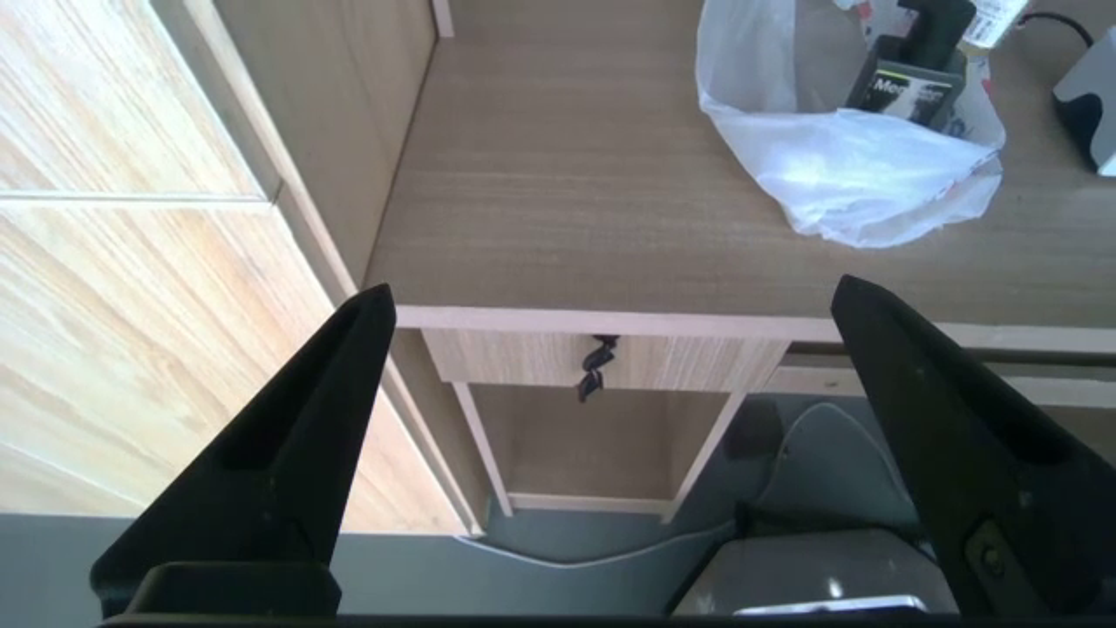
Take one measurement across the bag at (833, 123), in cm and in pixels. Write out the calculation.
Real size ≈ 19.8 cm
Endpoints: (714, 123), (1000, 123)
Size in the image = 1000 - 714 = 286 px
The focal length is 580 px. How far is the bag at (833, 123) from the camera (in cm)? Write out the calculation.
Depth = focal length × real size / size in the image = 580 × 19.8 / 286 = 40.2 cm
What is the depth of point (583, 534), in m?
0.99
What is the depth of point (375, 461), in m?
0.63
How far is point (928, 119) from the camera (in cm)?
40.1
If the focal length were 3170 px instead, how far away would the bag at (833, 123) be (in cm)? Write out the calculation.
Depth = focal length × real size / size in the image = 3170 × 19.8 / 286 = 219.5 cm
